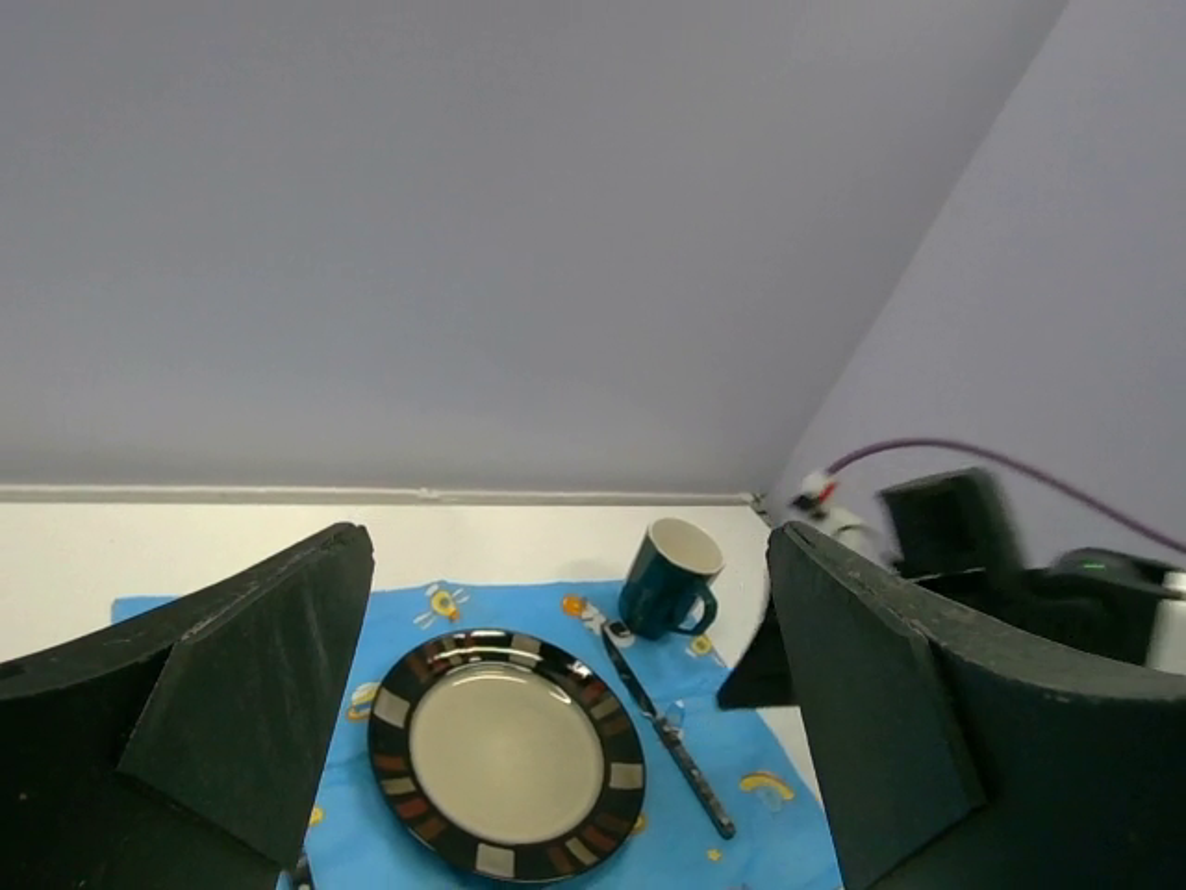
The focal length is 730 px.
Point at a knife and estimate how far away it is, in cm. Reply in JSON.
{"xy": [669, 733], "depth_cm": 64.7}
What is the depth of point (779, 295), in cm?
88.0
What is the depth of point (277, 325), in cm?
64.2
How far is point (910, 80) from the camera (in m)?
0.762
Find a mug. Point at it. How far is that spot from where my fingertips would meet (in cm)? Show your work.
Where the fingertips would meet: at (569, 534), depth ≈ 14.9 cm
Mug: at (677, 564), depth ≈ 69.1 cm
Forward = object depth - fingertip depth = 69.1 - 14.9 = 54.2 cm
Right of the fingertips ≈ 8.1 cm
Down from the fingertips ≈ 8.7 cm
Distance = √(forward² + right² + down²) = √(54.2² + 8.1² + 8.7²) = 55.5 cm
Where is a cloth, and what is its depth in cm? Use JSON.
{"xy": [360, 851], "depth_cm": 47.0}
